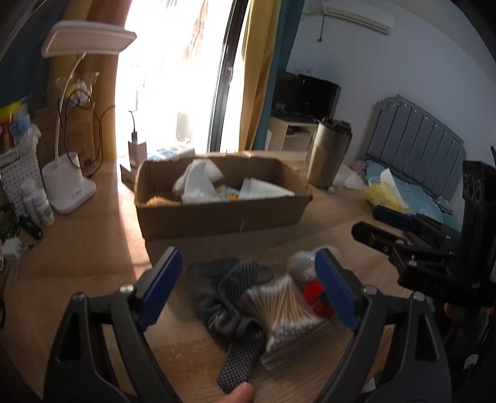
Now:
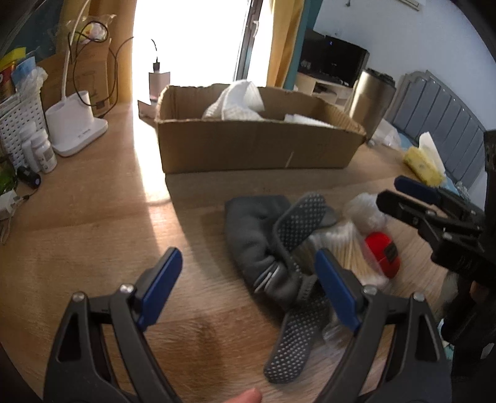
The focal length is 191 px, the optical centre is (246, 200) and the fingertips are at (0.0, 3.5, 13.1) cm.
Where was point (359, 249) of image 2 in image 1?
[293, 296]
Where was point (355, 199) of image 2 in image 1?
[292, 257]
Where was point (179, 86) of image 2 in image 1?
[152, 161]
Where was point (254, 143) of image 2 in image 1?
[209, 217]
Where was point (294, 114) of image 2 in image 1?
[252, 178]
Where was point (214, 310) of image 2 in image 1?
[182, 340]
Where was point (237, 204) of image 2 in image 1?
[195, 269]
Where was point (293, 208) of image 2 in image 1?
[232, 272]
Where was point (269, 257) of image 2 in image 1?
[217, 305]
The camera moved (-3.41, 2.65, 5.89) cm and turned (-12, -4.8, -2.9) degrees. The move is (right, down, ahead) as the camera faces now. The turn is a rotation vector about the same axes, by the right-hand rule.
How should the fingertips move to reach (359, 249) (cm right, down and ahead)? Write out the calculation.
In image 1: (293, 296)
Lens distortion: too large to triangulate
Estimated depth ≈ 13.9 cm
Right of the camera ≈ 9.7 cm
Down from the camera ≈ 4.2 cm
Offset = (right, down, depth) − fingertips = (9.7, 4.2, 13.9) − (0.0, 3.5, 13.1) = (9.7, 0.7, 0.8) cm
Between the fingers? no
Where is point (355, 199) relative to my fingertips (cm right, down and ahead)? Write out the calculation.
In image 1: (292, 257)
Lens distortion: too large to triangulate
Estimated depth ≈ 16.6 cm
Right of the camera ≈ 10.7 cm
Down from the camera ≈ -0.1 cm
Offset = (right, down, depth) − fingertips = (10.7, -0.1, 16.6) − (0.0, 3.5, 13.1) = (10.7, -3.6, 3.5) cm
Between the fingers? no
